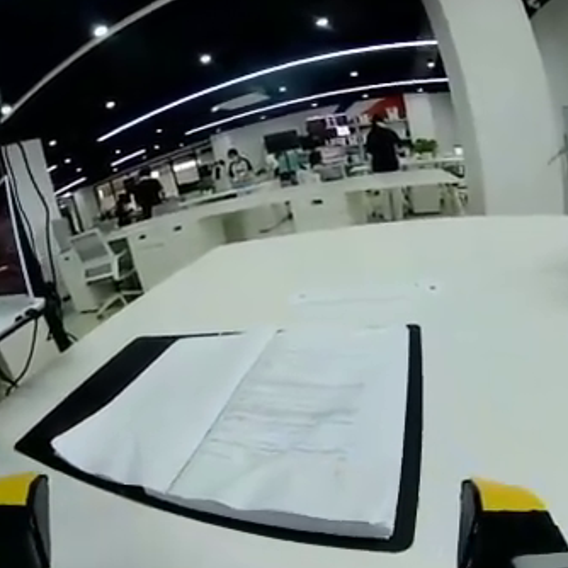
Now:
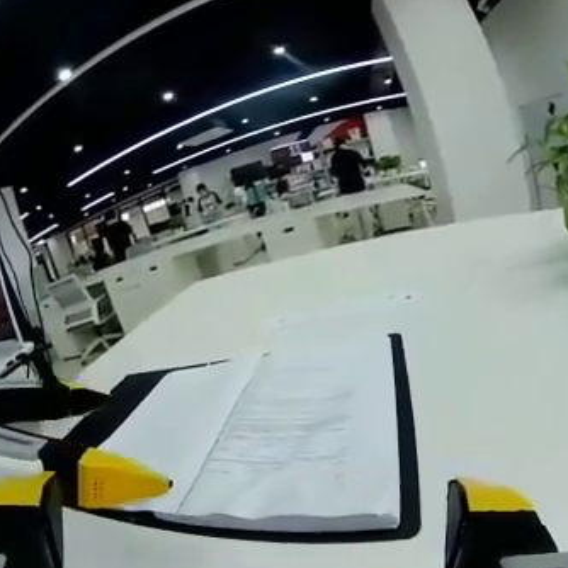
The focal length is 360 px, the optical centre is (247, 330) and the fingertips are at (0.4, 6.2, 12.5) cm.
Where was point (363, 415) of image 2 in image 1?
[371, 410]
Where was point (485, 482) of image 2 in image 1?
[498, 483]
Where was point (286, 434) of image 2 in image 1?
[290, 421]
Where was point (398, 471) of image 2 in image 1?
[399, 477]
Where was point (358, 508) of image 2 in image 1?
[352, 512]
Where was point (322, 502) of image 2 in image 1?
[318, 500]
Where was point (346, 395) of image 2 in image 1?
[356, 385]
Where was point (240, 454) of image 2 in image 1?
[240, 437]
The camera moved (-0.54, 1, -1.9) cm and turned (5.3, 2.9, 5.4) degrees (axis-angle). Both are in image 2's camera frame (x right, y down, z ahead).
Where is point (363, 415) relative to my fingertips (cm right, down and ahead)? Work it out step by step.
In image 1: (371, 410)
Lens distortion: too large to triangulate
Estimated depth ≈ 32.5 cm
Right of the camera ≈ 11.0 cm
Down from the camera ≈ 8.1 cm
From the fingertips = (right, down, depth) − fingertips = (11.0, 8.1, 32.5) − (0.4, 6.2, 12.5) = (10.6, 1.9, 20.0) cm
Is that point where the fingertips would close? no
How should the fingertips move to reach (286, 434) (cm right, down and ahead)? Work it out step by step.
In image 1: (290, 421)
Lens distortion: too large to triangulate
Estimated depth ≈ 34.1 cm
Right of the camera ≈ 3.8 cm
Down from the camera ≈ 10.1 cm
From the fingertips = (right, down, depth) − fingertips = (3.8, 10.1, 34.1) − (0.4, 6.2, 12.5) = (3.4, 3.9, 21.6) cm
Is that point where the fingertips would close? no
